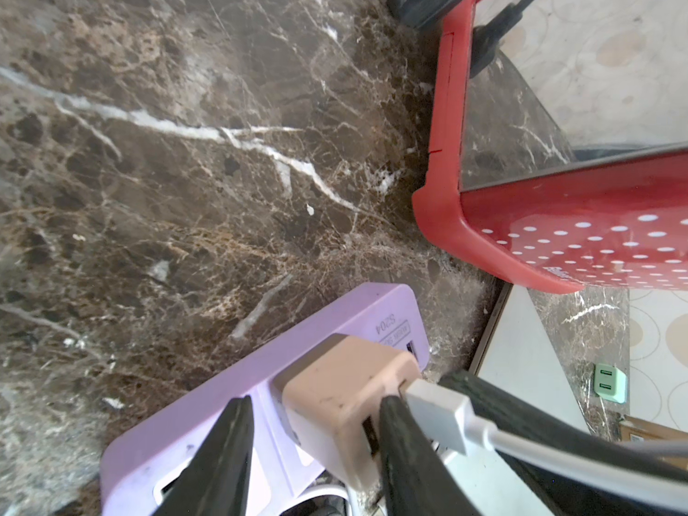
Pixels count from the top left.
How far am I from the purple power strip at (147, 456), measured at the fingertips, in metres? 0.059
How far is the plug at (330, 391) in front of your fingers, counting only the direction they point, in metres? 0.010
